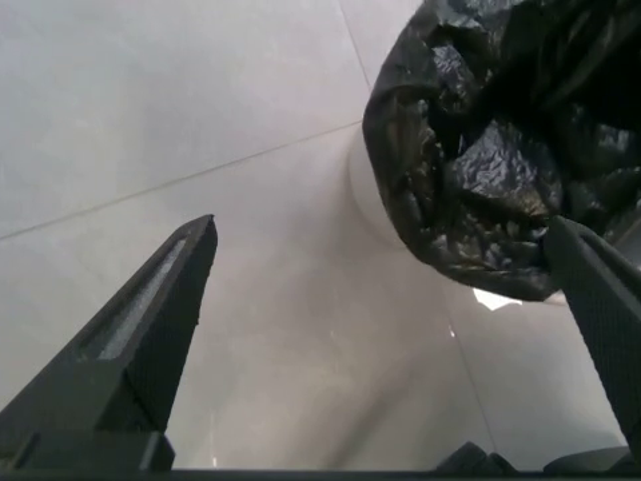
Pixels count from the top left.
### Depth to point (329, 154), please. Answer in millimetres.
484 mm

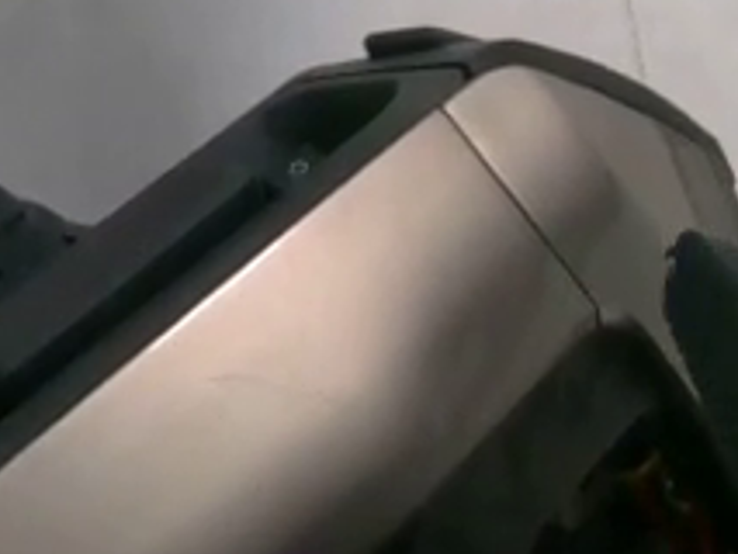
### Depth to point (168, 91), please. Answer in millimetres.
461 mm

